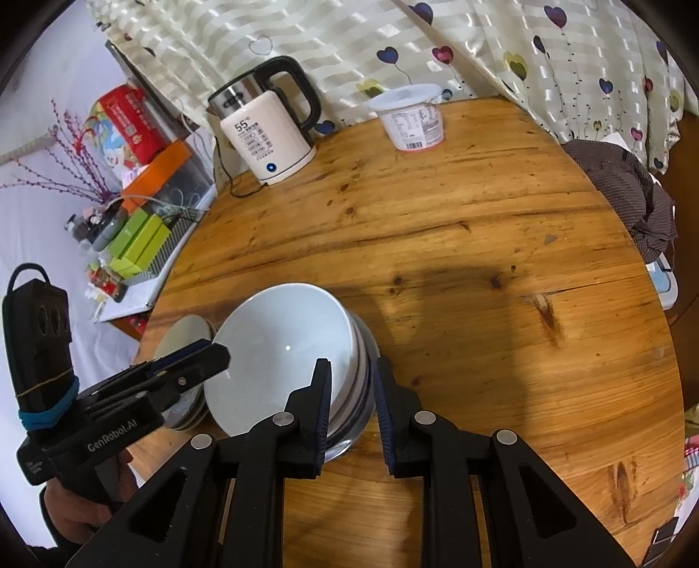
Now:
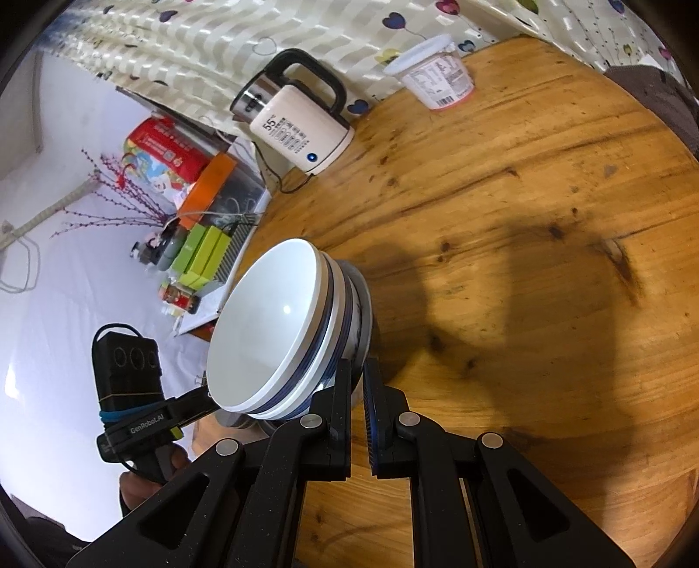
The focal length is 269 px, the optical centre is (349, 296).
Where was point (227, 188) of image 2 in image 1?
[176, 178]
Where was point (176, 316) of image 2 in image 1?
[99, 301]
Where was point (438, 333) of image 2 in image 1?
[386, 354]
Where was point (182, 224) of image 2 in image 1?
[124, 206]
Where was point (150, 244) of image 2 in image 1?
[89, 219]
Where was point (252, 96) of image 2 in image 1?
[234, 93]
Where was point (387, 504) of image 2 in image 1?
[342, 502]
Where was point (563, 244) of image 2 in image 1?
[500, 293]
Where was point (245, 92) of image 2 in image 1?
[228, 87]
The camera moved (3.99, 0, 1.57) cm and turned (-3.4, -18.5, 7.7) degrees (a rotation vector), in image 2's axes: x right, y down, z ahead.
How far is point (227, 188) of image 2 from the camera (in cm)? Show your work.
Match in image 1: (176, 178)
Lens distortion: too large to triangulate
Depth: about 75.0 cm
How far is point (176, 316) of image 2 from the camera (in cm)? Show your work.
Match in image 1: (99, 301)
Lens distortion: too large to triangulate
Depth: about 106.2 cm
